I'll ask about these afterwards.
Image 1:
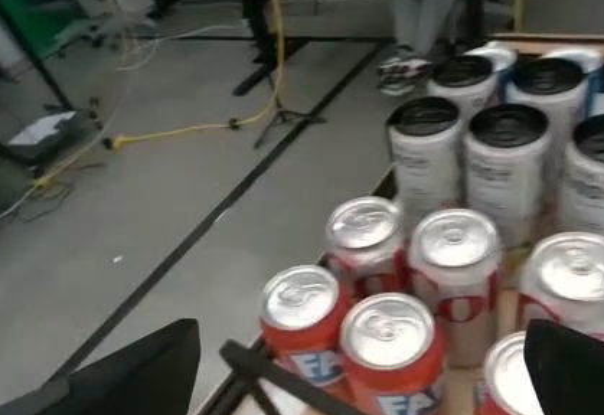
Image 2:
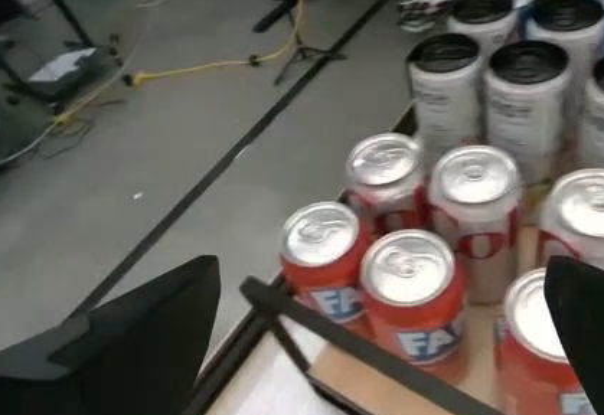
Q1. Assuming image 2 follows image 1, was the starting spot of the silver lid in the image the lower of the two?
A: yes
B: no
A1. A

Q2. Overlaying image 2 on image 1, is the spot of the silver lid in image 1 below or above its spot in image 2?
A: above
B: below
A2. B

